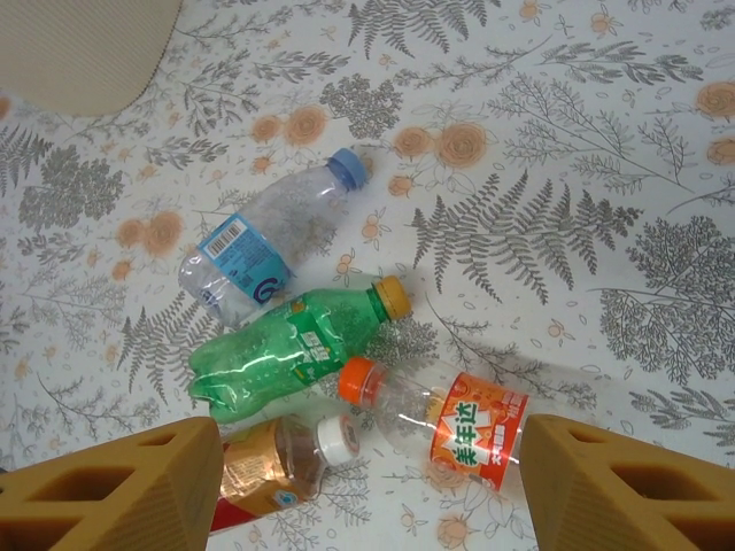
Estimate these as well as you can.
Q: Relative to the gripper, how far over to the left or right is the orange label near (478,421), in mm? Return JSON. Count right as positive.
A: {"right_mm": 59}
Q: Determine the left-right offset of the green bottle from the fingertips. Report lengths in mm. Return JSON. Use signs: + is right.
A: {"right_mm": -43}
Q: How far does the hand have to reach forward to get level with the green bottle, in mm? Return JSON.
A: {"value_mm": 179}
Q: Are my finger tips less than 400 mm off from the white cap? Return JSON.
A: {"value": true}
